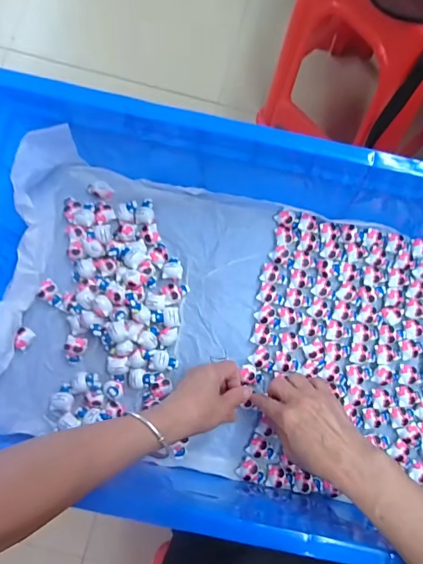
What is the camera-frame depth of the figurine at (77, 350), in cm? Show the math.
Opposite edges: (72, 335), (72, 362)
Physical size across the view ≈ 3.4 cm
Size in pixels = 362 − 335 = 27 px
Focal length ≈ 390 px
Depth = focal length × physical size ÷ size in pixels = 390 × 3.4 ÷ 27 = 49.1 cm
